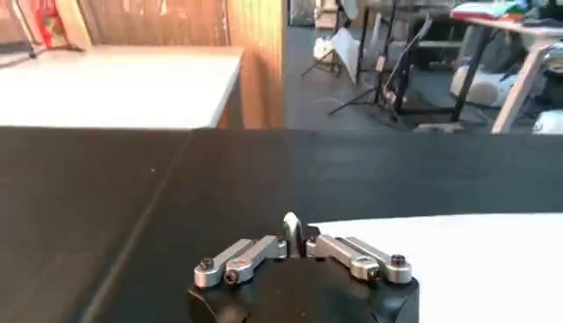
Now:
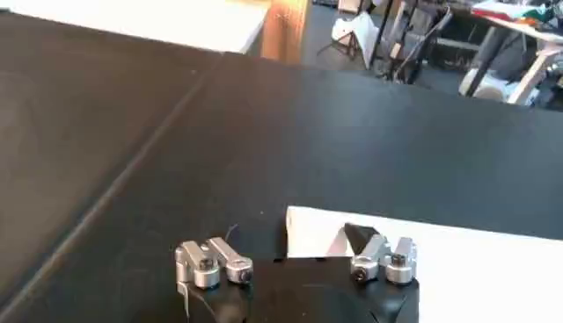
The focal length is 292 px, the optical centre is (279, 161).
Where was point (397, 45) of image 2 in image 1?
[381, 58]
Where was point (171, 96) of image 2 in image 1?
[124, 221]
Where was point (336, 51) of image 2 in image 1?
[320, 71]
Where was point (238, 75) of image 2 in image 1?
[210, 164]
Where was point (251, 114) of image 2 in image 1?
[227, 231]
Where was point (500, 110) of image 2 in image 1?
[532, 148]
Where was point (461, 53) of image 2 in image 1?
[445, 52]
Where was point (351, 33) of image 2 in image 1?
[332, 51]
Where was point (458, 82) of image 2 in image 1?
[449, 82]
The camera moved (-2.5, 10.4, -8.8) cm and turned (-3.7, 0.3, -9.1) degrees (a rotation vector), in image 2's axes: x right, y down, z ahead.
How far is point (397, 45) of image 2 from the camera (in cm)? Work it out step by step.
In image 1: (381, 58)
Lens distortion: small
Corrected for the turn = (381, 58) rotated by (3.7, -0.3, 9.1) degrees = (398, 54)
Shift in y = 54 − 45 = 9 px, too small to triangulate
Depth by eye ≈ 213.2 cm
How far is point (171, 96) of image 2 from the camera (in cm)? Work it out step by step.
In image 1: (124, 221)
Lens distortion: small
Corrected for the turn = (124, 221) rotated by (3.7, -0.3, 9.1) degrees = (117, 177)
Shift in y = 177 − 96 = 81 px
Pixels from centre = 177 − 161 = 16 px
Depth = (focal length × move down − pixels from centre × move ahead) ÷ shift = (292 × 10.4 − 16 × (-8.8)) ÷ 81 = (3036.8 − (-140.8)) ÷ 81 = 3177.6 ÷ 81 = 39.2 cm
